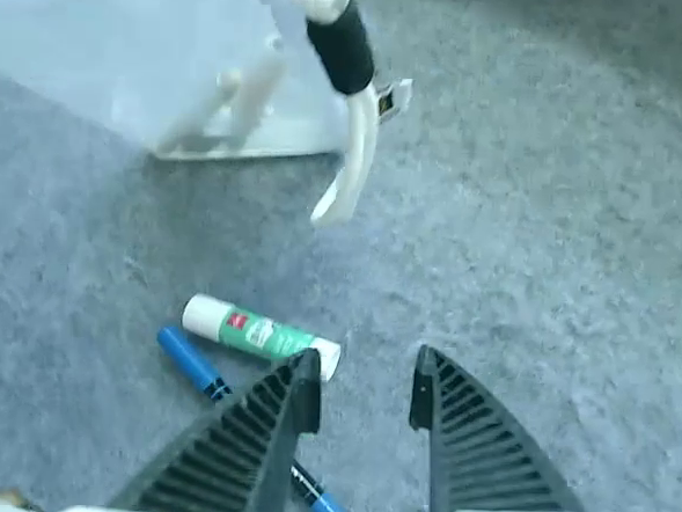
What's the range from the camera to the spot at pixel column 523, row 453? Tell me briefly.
The spot at pixel column 523, row 453 sits about 8.9 centimeters away.
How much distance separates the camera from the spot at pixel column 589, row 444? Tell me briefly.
It's roughly 23.5 centimeters from the lens.
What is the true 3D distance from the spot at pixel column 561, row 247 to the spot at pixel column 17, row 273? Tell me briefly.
Close to 30.7 centimeters.
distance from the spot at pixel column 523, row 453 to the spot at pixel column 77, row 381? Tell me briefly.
They're about 25.5 centimeters apart.
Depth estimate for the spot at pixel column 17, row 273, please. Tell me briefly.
The spot at pixel column 17, row 273 sits about 31.0 centimeters away.
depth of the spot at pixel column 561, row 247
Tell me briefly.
It's 27.6 centimeters away.
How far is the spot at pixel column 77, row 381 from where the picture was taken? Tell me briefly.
The spot at pixel column 77, row 381 sits about 27.7 centimeters away.
